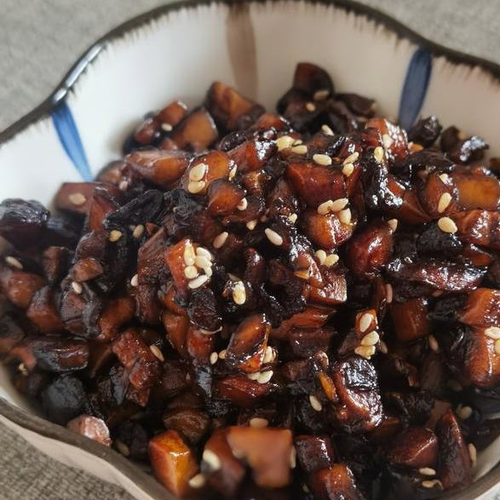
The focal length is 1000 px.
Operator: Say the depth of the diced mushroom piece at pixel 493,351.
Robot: 18.5 centimetres
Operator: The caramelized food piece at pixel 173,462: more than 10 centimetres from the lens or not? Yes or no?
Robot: Yes
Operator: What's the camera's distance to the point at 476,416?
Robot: 19.2 centimetres
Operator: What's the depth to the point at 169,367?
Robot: 18.9 centimetres
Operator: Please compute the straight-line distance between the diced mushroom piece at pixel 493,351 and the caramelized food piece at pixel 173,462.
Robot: 6.2 centimetres
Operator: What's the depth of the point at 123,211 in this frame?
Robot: 19.7 centimetres
